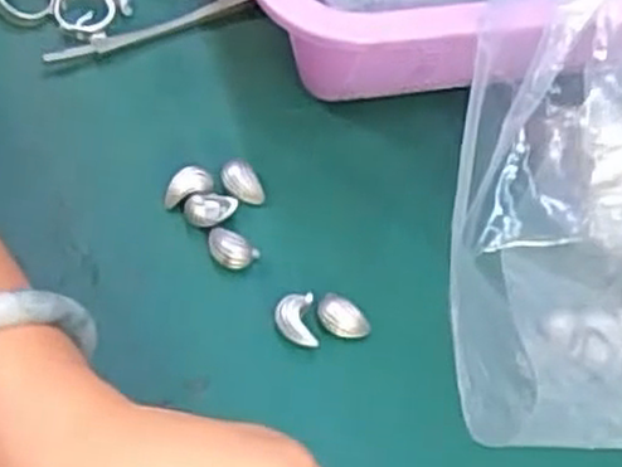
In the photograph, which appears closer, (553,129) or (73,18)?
(553,129)

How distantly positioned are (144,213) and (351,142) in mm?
91

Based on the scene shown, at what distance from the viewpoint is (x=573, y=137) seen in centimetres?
31.8

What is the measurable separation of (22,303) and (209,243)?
114 mm

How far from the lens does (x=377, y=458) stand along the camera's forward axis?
323mm

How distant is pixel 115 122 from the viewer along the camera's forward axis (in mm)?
379

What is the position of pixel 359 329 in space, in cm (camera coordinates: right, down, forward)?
(1.7, 3.4, 34.2)

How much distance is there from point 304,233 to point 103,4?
0.444 ft

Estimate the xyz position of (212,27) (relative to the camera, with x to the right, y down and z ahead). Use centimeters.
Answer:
(-4.3, -8.9, 40.0)

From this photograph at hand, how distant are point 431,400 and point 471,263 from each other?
0.051 m

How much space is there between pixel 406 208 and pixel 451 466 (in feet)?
0.329

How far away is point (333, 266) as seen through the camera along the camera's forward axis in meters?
0.355

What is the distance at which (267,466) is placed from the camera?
211 millimetres

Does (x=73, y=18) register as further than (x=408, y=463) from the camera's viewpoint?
Yes

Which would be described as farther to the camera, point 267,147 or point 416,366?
point 267,147

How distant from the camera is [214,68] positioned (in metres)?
0.393

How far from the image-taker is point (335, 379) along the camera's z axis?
0.334 meters

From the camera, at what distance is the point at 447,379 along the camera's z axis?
331 mm

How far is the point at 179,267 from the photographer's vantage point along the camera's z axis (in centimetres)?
35.0

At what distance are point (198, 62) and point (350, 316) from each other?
0.131 m

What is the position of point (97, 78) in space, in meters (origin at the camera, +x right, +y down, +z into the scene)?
(-0.090, -0.065, 0.385)
